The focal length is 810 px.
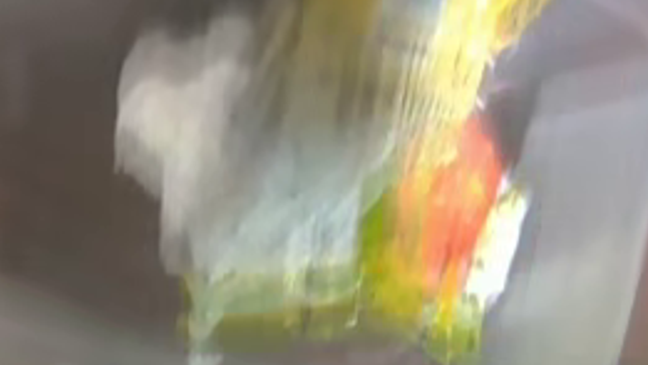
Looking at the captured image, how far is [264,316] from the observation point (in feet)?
0.674

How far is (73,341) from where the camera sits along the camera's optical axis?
21.3 cm

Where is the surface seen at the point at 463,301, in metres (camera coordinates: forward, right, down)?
(0.229, 0.036, 0.033)

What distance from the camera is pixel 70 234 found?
214 millimetres

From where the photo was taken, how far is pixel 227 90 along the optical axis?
0.217 metres

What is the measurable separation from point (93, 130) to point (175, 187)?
0.031 m

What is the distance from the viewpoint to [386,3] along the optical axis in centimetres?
17.2

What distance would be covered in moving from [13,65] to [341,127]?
0.093 metres

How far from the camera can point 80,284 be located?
8.45 inches

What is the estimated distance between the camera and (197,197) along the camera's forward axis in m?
0.205

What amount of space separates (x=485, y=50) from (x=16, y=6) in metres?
0.122

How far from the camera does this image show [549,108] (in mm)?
279

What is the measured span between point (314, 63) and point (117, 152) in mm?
70

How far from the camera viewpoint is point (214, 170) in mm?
204

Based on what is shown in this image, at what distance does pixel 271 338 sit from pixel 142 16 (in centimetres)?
9.8

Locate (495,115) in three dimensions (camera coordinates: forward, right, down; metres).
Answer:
(0.269, 0.051, -0.020)

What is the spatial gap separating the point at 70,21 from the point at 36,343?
0.090m

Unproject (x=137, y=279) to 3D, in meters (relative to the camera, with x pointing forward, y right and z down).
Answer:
(0.221, -0.052, 0.027)
